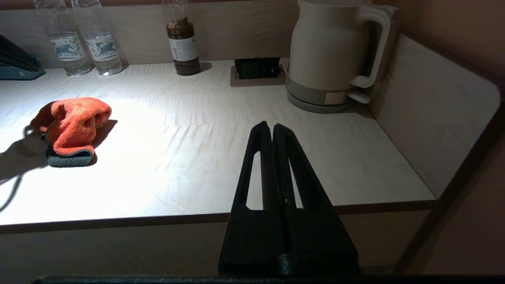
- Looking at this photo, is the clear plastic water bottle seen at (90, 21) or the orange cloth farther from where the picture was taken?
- the clear plastic water bottle
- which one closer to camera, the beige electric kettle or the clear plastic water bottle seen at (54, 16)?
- the beige electric kettle
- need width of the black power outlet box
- ~5.3 cm
